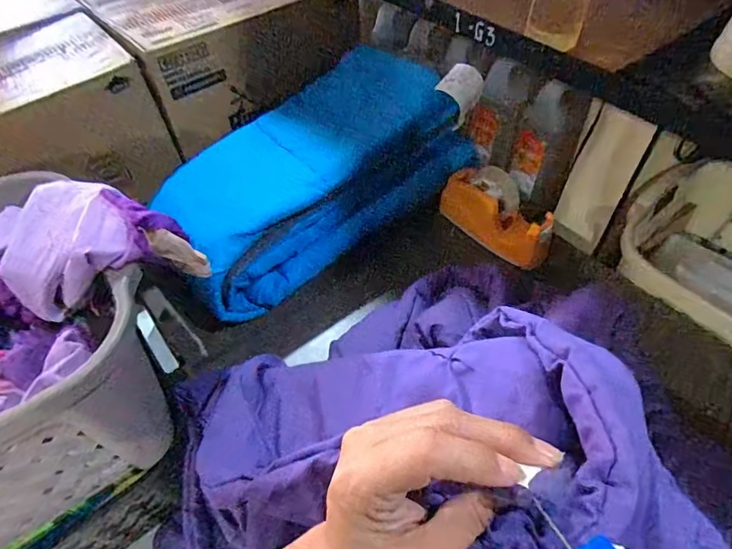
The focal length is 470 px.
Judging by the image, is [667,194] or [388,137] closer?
[388,137]

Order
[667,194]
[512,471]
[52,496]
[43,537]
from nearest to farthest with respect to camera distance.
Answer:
[512,471] → [52,496] → [43,537] → [667,194]

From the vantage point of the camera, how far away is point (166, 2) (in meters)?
0.767

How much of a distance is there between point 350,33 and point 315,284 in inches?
18.21

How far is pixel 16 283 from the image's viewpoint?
47.8 cm

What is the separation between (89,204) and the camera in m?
0.468

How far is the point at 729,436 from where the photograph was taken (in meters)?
0.559

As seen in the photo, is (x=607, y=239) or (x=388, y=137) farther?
(x=607, y=239)

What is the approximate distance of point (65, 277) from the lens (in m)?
0.462

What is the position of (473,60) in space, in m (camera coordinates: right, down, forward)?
(0.232, -0.464, 1.011)

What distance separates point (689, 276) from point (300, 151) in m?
0.651

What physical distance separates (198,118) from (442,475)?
2.482ft

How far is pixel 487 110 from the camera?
104.7 centimetres

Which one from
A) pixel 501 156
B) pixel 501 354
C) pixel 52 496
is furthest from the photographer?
pixel 501 156

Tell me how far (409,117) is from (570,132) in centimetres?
39.9

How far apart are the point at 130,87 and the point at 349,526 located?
717 mm

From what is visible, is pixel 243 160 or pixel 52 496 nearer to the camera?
pixel 52 496

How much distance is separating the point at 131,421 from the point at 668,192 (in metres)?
0.907

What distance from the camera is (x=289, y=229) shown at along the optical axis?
66.2cm

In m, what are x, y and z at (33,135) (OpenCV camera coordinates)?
(-0.469, -0.196, 0.658)

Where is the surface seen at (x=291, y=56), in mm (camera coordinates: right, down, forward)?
(-130, -381, 813)

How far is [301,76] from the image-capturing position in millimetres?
841

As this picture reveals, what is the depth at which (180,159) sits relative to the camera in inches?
31.95
